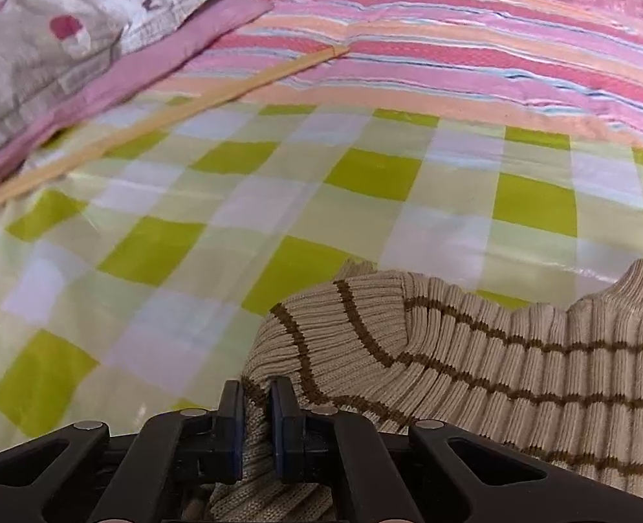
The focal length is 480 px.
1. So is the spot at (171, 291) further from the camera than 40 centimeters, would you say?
Nope.
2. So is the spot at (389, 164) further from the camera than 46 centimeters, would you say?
Nope.
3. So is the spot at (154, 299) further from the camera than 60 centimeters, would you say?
Nope.
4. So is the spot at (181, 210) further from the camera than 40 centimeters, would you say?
Nope.
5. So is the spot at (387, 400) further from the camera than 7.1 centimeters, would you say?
Yep.
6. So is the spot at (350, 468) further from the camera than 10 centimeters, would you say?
Nope.
